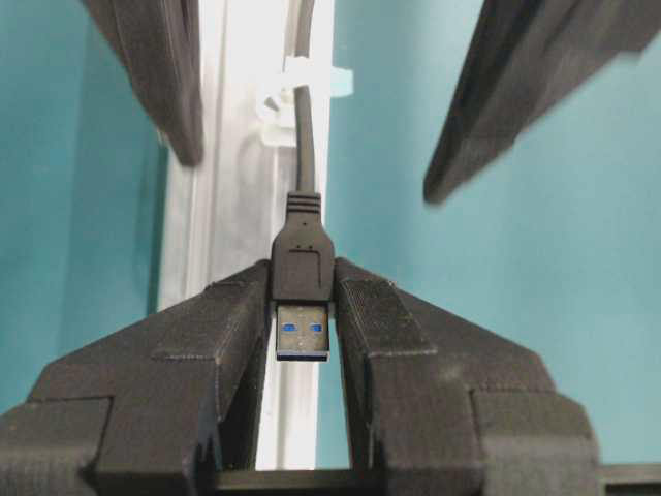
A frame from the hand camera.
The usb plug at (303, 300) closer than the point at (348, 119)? yes
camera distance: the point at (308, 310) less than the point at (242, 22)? yes
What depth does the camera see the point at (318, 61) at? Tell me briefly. About 10.4 inches from the camera.
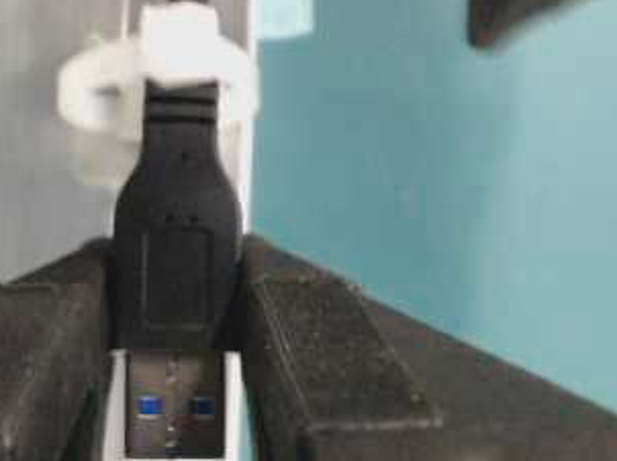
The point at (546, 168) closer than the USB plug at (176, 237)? no
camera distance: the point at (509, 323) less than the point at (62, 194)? no
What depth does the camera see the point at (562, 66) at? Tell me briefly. About 8.6 inches from the camera.
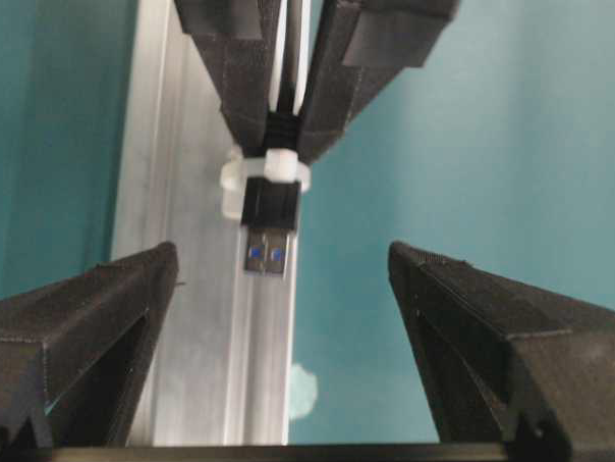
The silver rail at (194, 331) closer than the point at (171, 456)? no
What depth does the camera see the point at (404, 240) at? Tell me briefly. About 9.4 inches from the camera.
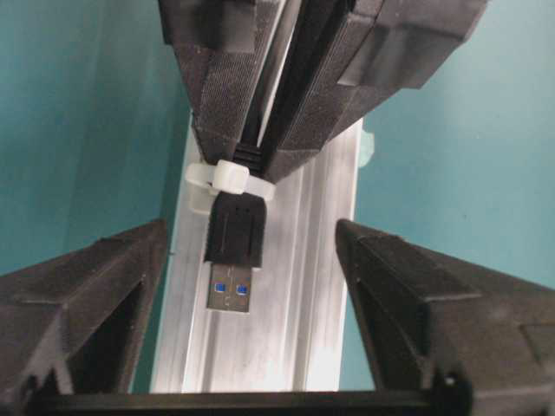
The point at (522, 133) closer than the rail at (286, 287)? no
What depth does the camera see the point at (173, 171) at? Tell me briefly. About 8.3 inches from the camera.
